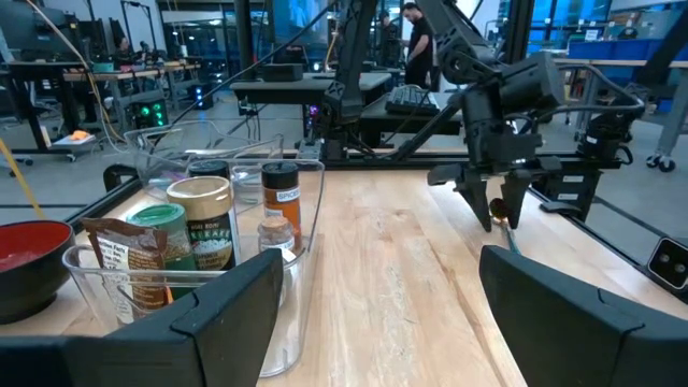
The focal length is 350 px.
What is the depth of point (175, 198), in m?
0.310
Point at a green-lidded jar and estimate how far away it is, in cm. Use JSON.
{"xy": [163, 216], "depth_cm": 28.5}
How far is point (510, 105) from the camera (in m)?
0.457
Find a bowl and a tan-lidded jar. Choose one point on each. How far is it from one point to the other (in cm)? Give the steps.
Bowl: at (34, 241), depth ≈ 36.6 cm
Tan-lidded jar: at (201, 194), depth ≈ 33.8 cm
Gap across the image ≈ 19.7 cm
Depth gap = 36.6 - 33.8 = 2.8 cm
Straight-line distance = √(gap across the image² + depth gap²) = √(19.7² + 2.8²) = 19.9 cm
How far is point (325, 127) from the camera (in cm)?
73.7
